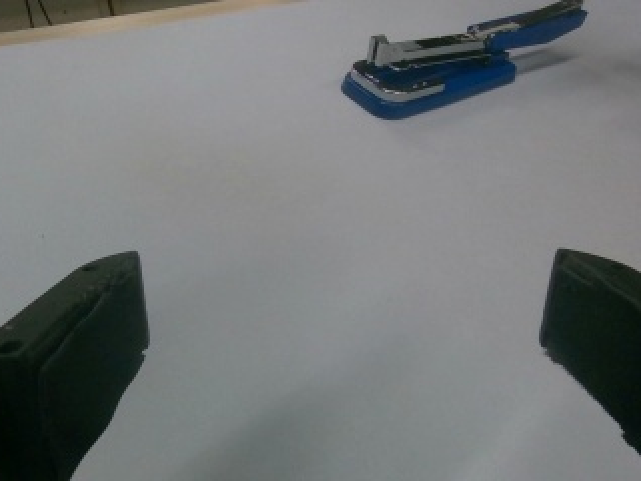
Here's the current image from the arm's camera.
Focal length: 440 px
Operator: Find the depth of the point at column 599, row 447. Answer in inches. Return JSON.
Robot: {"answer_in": 6}
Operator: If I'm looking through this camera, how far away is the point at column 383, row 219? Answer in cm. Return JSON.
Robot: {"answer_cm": 22}
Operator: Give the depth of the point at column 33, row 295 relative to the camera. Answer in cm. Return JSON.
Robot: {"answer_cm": 17}
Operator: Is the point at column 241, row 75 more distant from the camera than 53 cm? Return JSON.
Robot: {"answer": false}
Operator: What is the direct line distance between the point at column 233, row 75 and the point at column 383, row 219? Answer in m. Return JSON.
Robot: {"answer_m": 0.17}
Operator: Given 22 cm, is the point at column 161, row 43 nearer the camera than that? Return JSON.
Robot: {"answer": false}
